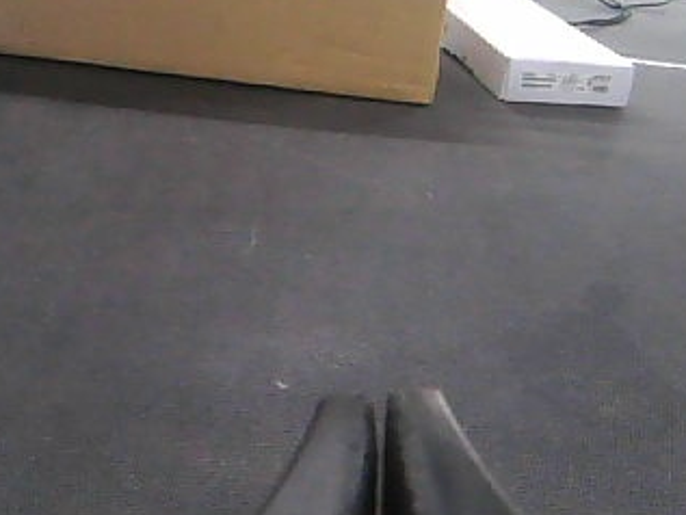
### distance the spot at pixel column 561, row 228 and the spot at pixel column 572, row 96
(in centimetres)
They're about 36.4 cm apart.

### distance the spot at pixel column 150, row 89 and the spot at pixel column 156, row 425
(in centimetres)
They're about 54.3 cm apart.

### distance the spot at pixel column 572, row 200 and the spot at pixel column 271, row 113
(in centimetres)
They're about 27.5 cm apart.

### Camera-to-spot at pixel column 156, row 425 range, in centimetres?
Estimated at 45.2 cm.

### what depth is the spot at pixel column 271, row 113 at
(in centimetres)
It's roughly 91.0 cm from the lens.

